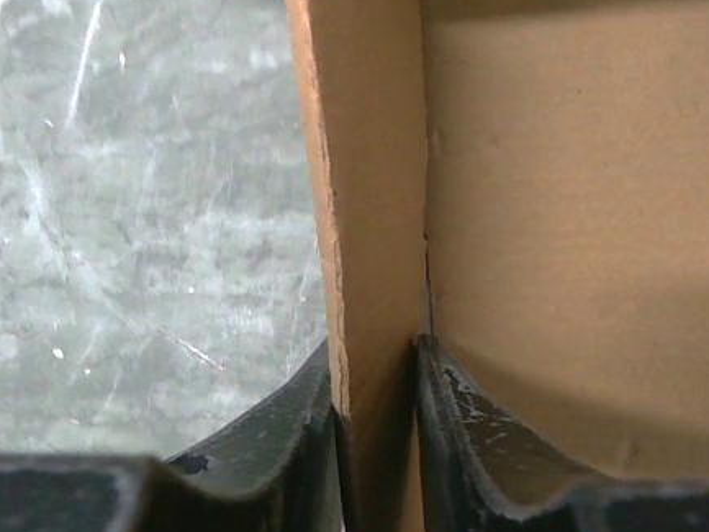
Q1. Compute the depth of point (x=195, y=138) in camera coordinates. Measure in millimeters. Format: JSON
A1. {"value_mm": 165}

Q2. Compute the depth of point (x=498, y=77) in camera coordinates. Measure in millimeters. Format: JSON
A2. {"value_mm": 142}

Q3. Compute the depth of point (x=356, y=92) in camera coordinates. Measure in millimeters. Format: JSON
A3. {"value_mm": 114}

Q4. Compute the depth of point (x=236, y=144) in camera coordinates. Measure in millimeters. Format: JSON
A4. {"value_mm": 162}

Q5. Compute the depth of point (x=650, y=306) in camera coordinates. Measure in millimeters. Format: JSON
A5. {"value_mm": 146}

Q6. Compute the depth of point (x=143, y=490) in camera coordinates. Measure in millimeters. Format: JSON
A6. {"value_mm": 33}

